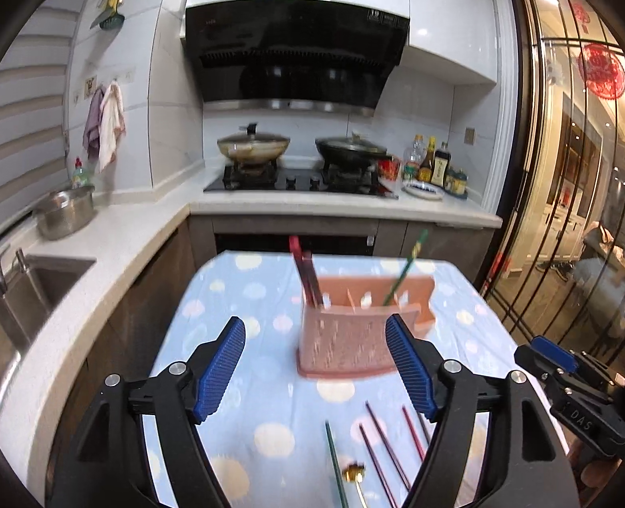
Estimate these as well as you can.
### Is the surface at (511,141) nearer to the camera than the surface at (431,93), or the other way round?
The closer one is the surface at (511,141).

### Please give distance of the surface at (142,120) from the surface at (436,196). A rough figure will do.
The distance is about 1190 millimeters.

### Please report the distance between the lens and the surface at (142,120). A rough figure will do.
586 millimeters.

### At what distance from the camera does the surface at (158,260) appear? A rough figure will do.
Around 575 millimeters.

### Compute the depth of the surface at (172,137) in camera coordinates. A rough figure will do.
Approximately 804 millimeters.

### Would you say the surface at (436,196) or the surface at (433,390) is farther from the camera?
I'd go with the surface at (436,196).

